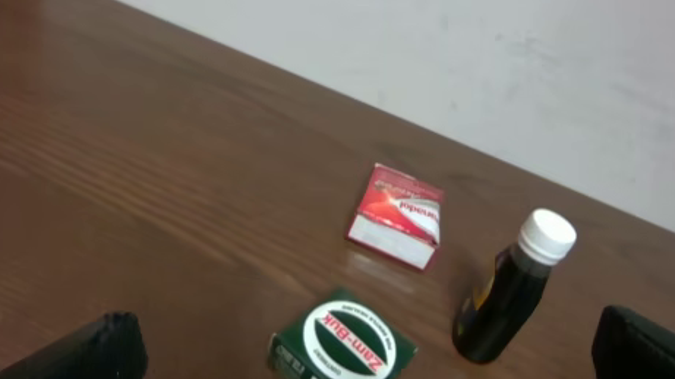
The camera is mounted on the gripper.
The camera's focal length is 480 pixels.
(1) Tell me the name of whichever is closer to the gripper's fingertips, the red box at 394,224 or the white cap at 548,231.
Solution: The white cap
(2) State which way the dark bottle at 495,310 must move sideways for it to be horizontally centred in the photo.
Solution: Left
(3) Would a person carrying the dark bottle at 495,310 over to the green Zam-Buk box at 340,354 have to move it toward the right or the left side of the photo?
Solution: Left
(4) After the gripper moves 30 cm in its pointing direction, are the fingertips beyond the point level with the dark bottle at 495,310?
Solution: Yes
